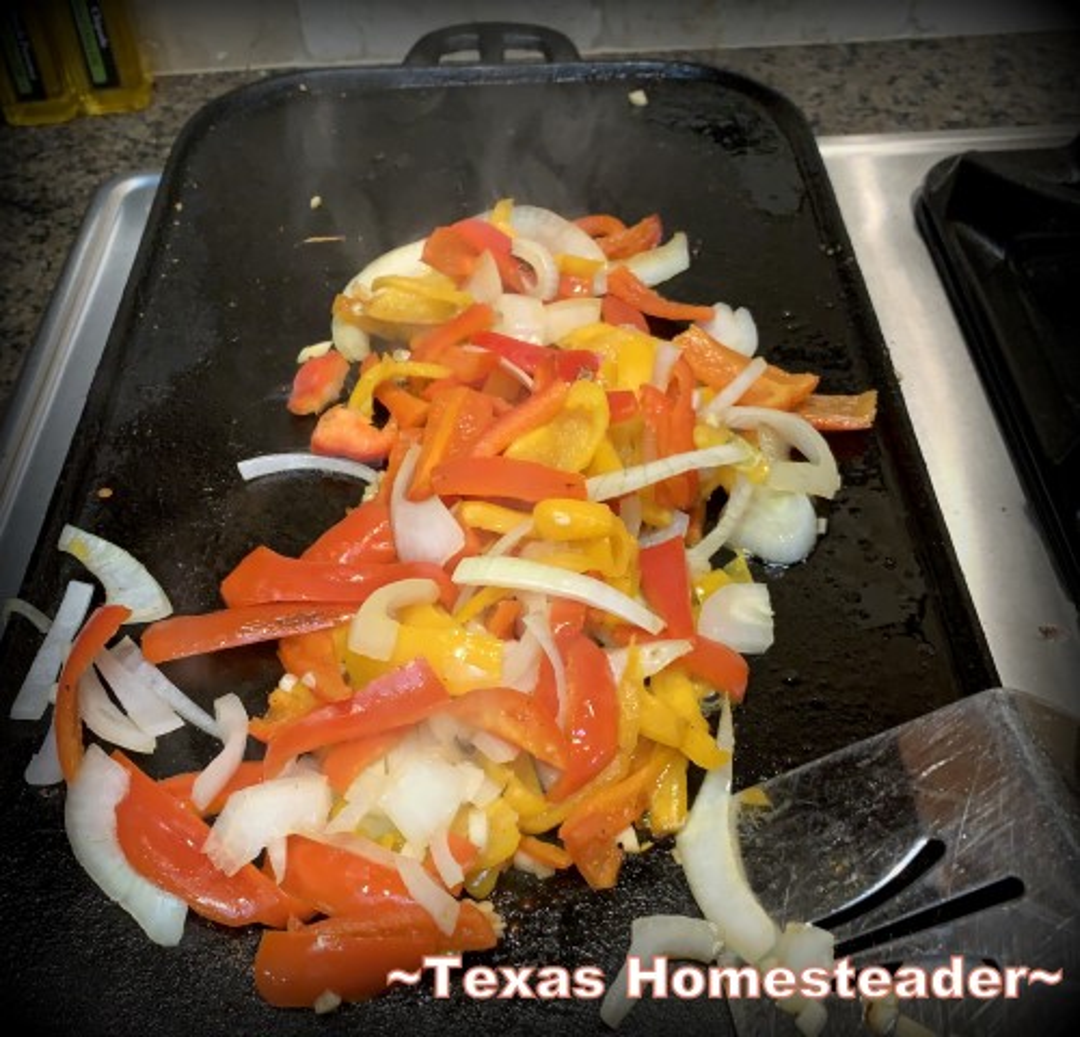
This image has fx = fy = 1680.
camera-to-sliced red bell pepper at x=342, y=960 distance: 498 mm
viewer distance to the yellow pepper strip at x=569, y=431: 590 mm
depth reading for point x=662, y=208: 725 mm
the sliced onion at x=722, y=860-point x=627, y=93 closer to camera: the sliced onion at x=722, y=860
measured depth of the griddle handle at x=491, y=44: 775 mm
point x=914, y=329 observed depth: 694 mm
